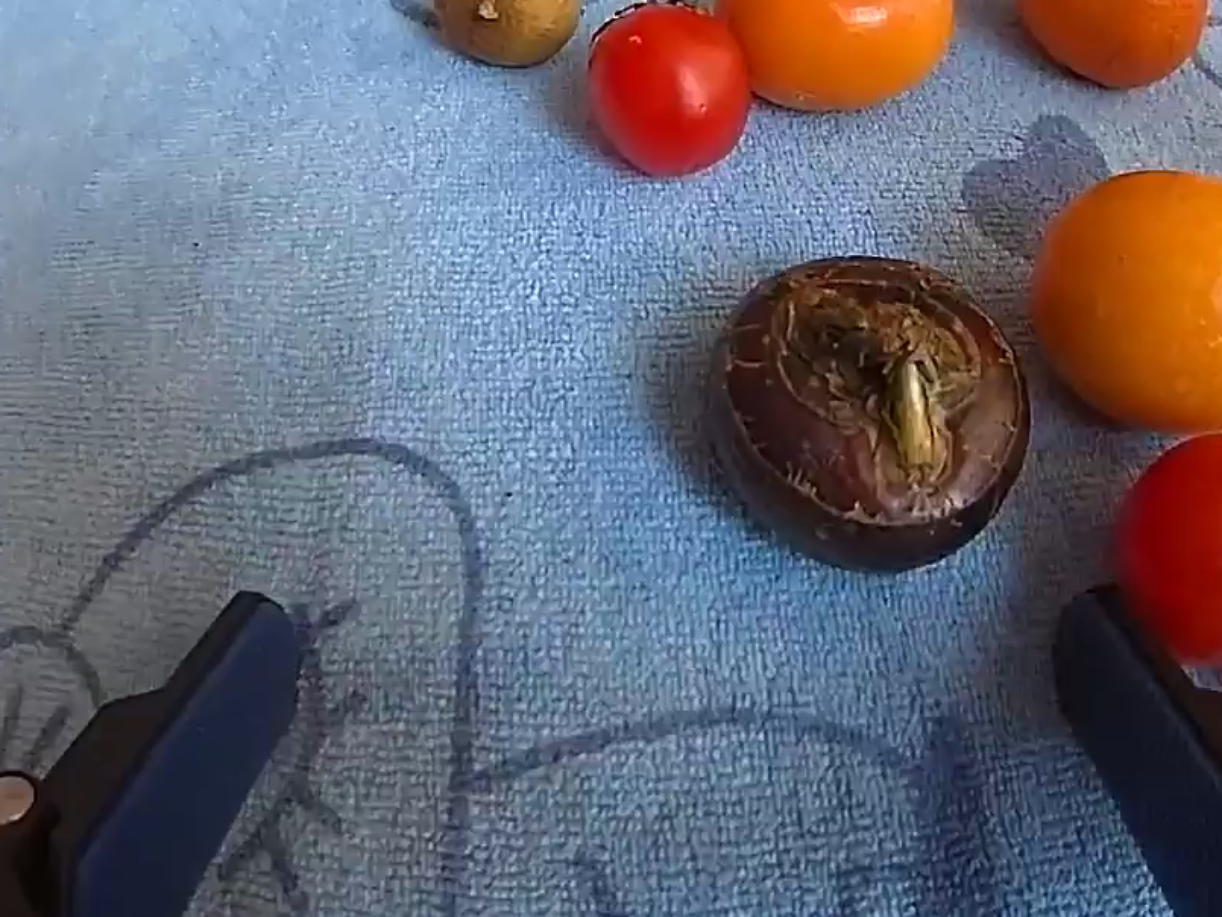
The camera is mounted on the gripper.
If you slide a sheet of paper up over the printed photo from its bottom edge, which of the small round yellow-brown fruit at (510, 0) or the dark brown fruit at (873, 404) gets hidden first?
Options: the dark brown fruit | the small round yellow-brown fruit
Answer: the dark brown fruit
If a second camera were placed far out along the first camera's view direction, facing back at it, which object would it see as closer, the small round yellow-brown fruit at (510, 0) or the dark brown fruit at (873, 404)?
Options: the dark brown fruit | the small round yellow-brown fruit
Answer: the small round yellow-brown fruit
If this image had been mistakenly mirrored left-to-right, on which side of the small round yellow-brown fruit at (510, 0) would the dark brown fruit at (873, 404) appear, right or left?
Options: right | left
Answer: left
If you convert top-origin pixel y to y-up coordinates using y' = height - y, which has the smaller y', the small round yellow-brown fruit at (510, 0) or the dark brown fruit at (873, 404)?
Options: the dark brown fruit | the small round yellow-brown fruit
Answer: the dark brown fruit
Suppose the dark brown fruit at (873, 404) and the small round yellow-brown fruit at (510, 0) trade spots. Would the dark brown fruit at (873, 404) then be the one farther right in the image?
Options: no | yes
Answer: no
